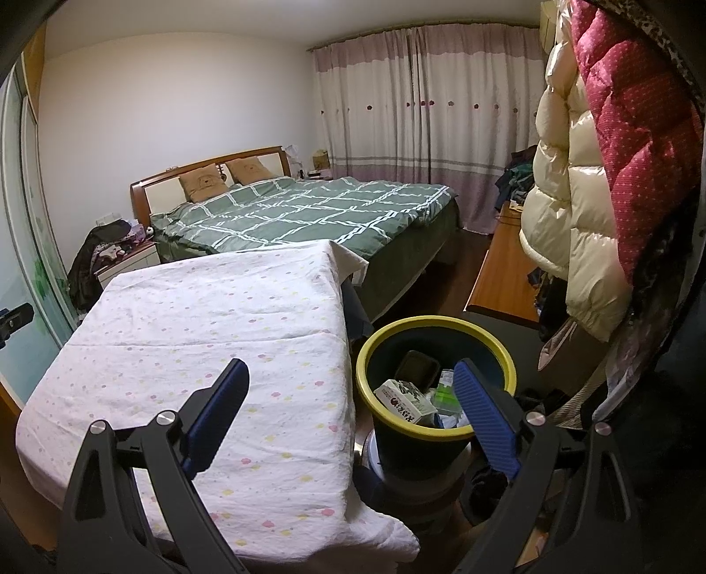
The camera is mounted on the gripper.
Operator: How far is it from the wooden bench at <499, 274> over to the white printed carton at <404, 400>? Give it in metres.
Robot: 0.684
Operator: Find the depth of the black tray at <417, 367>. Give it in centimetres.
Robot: 44.9
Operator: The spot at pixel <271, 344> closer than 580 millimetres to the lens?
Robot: yes
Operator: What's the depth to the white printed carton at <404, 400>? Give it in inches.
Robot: 12.9
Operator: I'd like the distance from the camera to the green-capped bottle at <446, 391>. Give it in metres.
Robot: 0.395
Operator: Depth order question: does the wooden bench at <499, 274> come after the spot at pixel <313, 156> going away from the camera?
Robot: no
